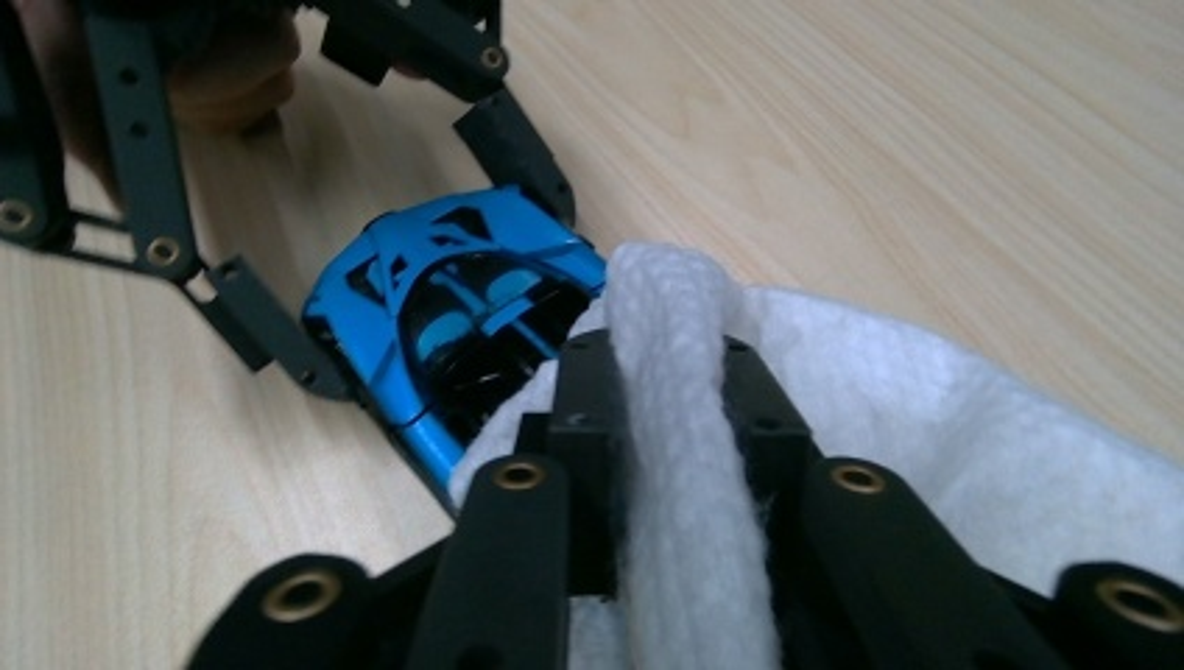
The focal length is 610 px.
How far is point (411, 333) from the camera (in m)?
0.139
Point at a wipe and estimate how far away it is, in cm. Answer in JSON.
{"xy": [682, 462], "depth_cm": 7.8}
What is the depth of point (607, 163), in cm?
20.0
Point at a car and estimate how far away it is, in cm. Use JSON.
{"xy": [445, 305], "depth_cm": 14.3}
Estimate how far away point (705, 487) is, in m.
0.075
